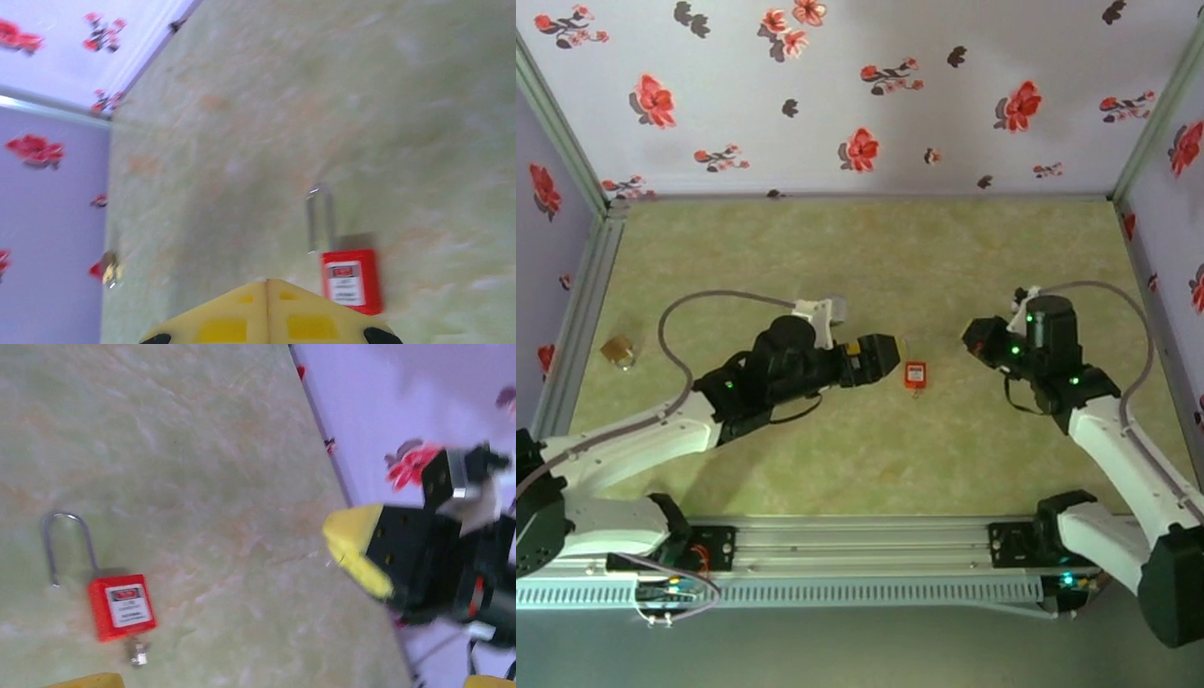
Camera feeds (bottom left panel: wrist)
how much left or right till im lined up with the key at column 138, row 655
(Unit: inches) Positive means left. +4.8
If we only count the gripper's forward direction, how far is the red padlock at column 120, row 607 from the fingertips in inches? 5.5
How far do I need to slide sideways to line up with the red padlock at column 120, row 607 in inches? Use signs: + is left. +5.0
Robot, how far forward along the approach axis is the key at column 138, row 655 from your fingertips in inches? 5.3
